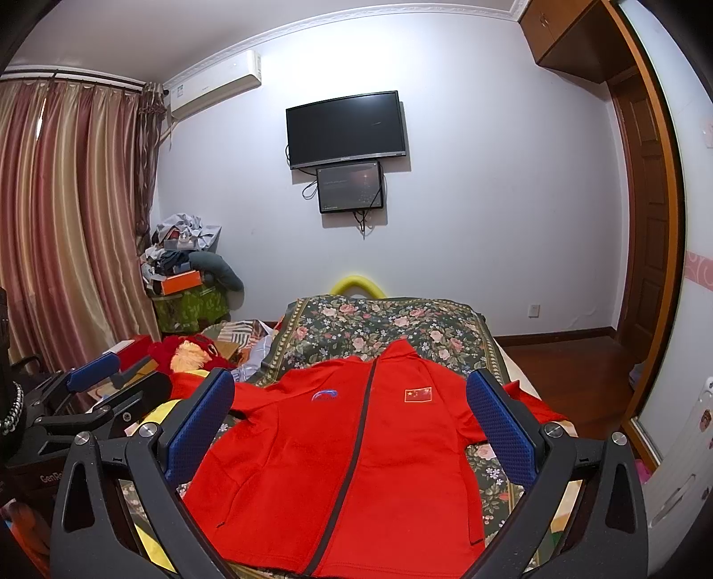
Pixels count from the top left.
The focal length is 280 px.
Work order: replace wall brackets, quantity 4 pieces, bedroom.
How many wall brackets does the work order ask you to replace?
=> 4 pieces
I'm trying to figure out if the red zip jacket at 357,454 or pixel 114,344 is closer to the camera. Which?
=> red zip jacket at 357,454
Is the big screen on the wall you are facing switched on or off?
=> The big screen on the wall is switched off.
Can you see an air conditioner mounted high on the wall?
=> Yes, there is a white air conditioner mounted high on the wall.
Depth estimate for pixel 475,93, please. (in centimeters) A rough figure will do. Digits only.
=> 126
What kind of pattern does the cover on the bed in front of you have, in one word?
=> Floral
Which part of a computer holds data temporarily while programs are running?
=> The RAM
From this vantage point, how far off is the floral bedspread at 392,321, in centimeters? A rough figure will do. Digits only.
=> 96
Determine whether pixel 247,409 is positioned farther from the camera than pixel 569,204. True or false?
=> False
